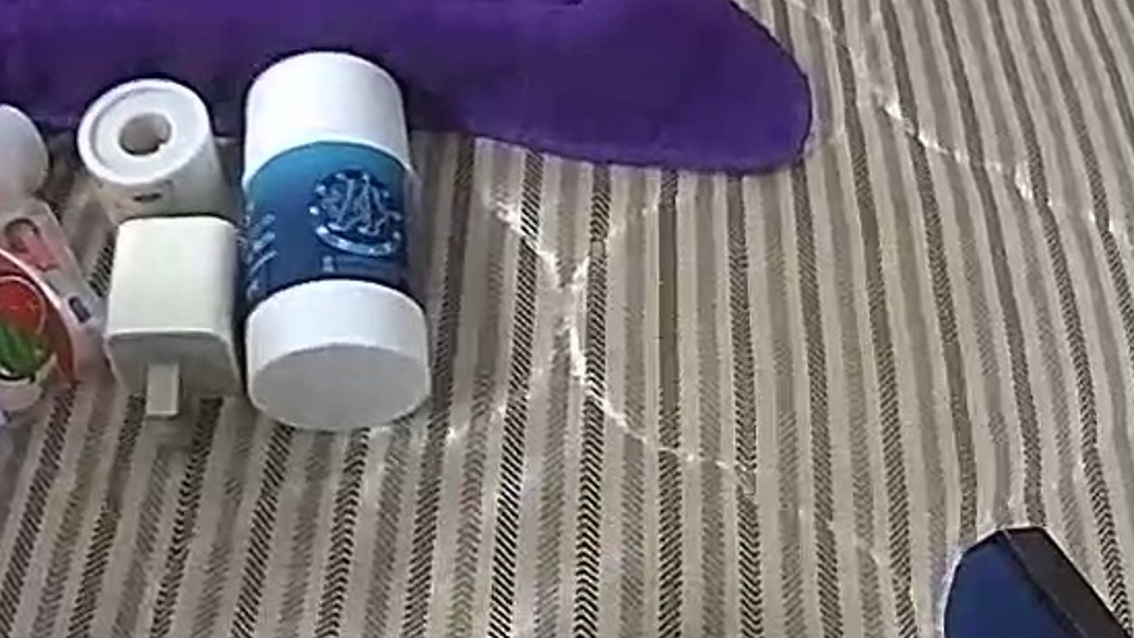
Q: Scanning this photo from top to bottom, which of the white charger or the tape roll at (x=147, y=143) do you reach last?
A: the white charger
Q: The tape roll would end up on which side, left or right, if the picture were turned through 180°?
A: right
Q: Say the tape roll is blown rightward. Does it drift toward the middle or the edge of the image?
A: the middle
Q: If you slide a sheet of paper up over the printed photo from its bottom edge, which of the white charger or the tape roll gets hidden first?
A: the white charger
